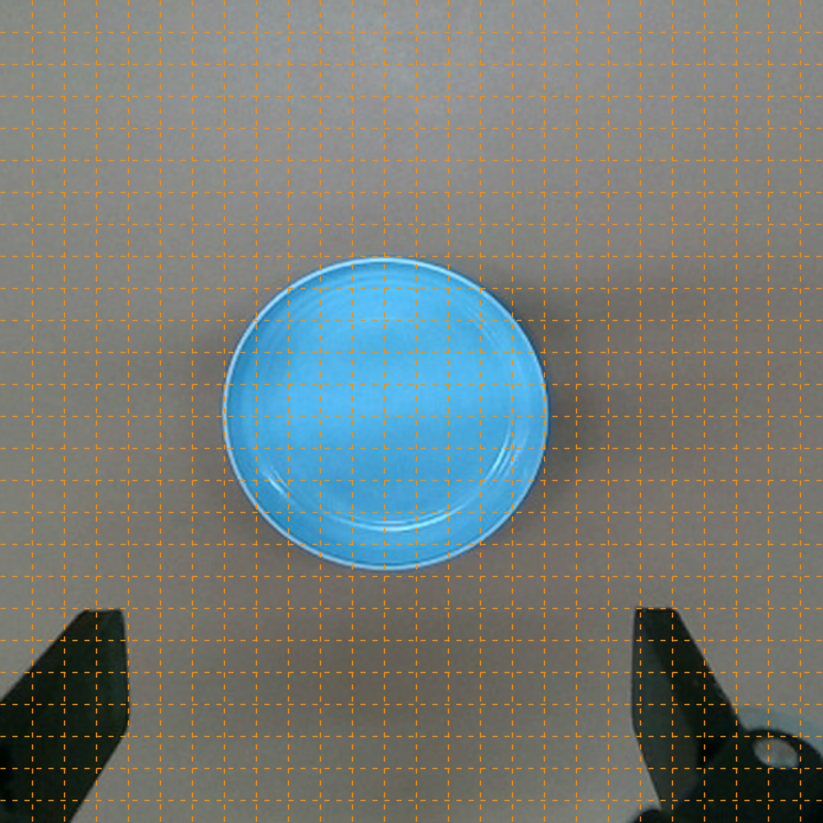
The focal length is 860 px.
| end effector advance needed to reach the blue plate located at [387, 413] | 37.5cm |
